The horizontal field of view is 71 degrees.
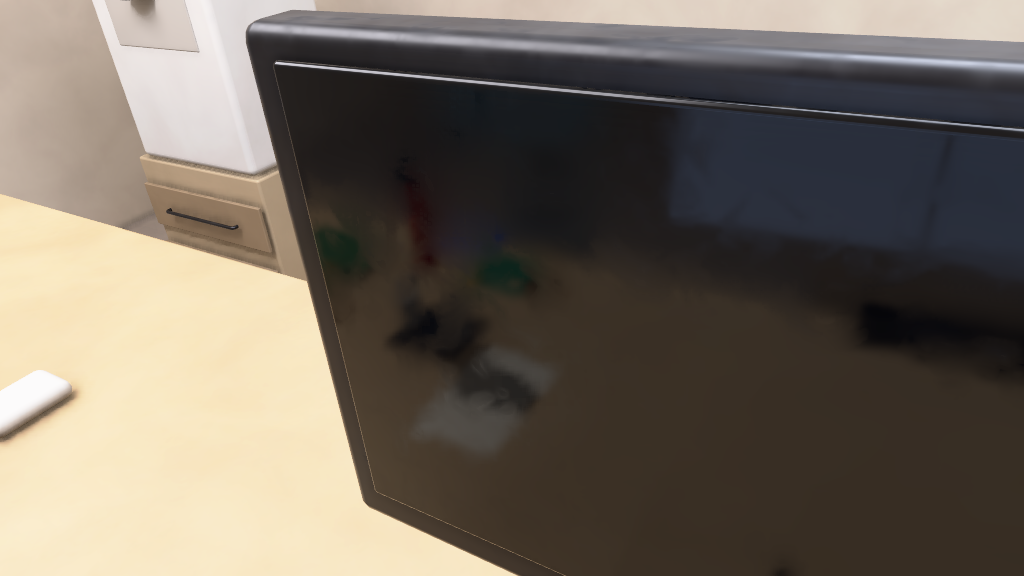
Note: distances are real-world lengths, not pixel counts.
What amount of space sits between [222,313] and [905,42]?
1247 millimetres

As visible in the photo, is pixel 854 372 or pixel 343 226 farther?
pixel 343 226

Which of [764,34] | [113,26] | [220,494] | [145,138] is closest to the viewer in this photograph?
[764,34]

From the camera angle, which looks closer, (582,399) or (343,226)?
(582,399)

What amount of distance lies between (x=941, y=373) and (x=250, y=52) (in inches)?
15.95

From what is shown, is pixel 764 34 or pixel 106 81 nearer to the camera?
pixel 764 34

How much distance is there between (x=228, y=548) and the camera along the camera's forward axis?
2.800 feet

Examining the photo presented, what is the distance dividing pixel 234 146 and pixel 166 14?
40.6cm

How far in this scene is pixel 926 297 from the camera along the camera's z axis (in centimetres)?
29.2

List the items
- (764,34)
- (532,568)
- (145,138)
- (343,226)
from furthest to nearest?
1. (145,138)
2. (532,568)
3. (343,226)
4. (764,34)

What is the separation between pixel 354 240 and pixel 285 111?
88 mm

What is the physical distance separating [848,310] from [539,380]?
0.184 meters

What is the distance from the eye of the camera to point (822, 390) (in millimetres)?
337

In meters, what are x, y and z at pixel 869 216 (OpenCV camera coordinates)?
(0.144, -0.029, 0.288)

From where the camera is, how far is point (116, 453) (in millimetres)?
1010

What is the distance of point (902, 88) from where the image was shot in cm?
26.5

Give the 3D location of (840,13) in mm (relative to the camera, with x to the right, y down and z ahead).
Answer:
(933, -780, 2031)

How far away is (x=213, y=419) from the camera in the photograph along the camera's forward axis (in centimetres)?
105.8

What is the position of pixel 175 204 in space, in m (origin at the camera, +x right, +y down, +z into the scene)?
(-1.169, -0.290, 2.485)

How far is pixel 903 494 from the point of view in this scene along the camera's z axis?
34.2 centimetres

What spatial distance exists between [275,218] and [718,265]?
2168 mm

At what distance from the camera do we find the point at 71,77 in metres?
3.056

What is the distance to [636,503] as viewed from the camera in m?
0.443
